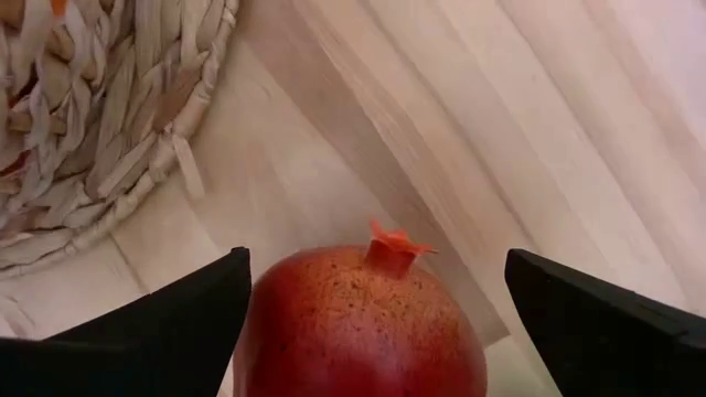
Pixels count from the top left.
| line length the red pomegranate located at x=364, y=324 to pixel x=444, y=218 | 2.9 inches |
| sensor-to-red pomegranate located at x=364, y=324 distance | 3.5 inches |
| estimated depth of pixel x=297, y=120 | 6.1 inches |
| pixel x=360, y=208 range from camera | 6.1 inches |
| pixel x=291, y=157 / pixel x=47, y=319 distance | 6.5 inches |
